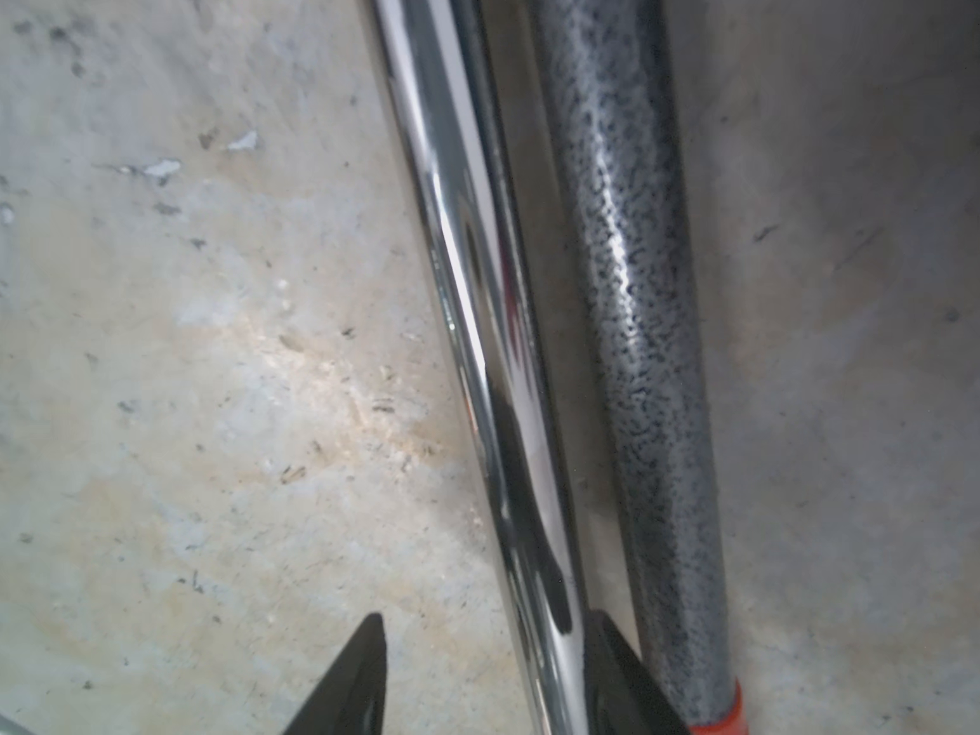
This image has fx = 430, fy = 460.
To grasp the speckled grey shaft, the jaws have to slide right.
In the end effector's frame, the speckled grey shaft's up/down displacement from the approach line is 10.5cm up.
